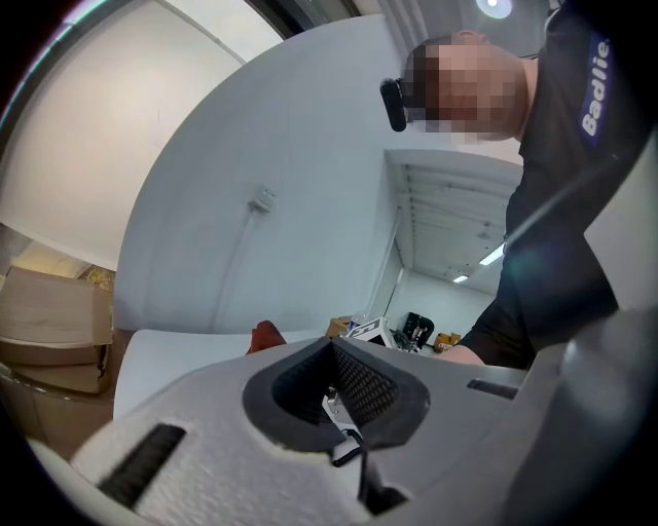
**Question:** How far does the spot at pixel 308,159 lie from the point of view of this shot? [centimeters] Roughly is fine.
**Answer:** Measured from the camera, the spot at pixel 308,159 is 65 centimeters away.

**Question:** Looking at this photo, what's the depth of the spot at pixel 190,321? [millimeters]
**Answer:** The z-distance from the camera to the spot at pixel 190,321 is 397 millimeters.

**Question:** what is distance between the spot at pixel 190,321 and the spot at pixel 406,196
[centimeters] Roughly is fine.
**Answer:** The distance separating the spot at pixel 190,321 and the spot at pixel 406,196 is roughly 261 centimeters.

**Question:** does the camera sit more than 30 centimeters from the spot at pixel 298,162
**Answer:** Yes

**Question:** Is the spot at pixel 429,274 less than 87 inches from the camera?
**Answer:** No

